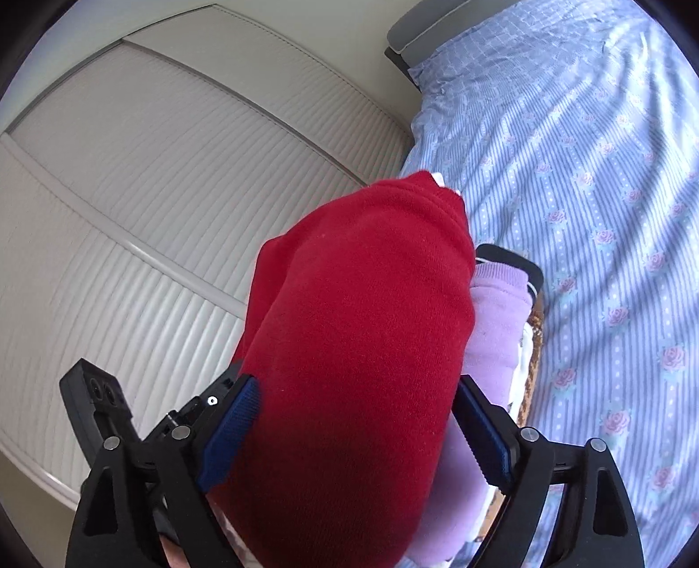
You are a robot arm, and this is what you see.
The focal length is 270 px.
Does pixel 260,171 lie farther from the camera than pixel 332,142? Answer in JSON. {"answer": false}
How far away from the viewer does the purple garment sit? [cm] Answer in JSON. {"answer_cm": 13.6}
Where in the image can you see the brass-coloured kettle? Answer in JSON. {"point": null}
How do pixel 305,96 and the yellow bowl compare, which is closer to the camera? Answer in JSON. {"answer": null}
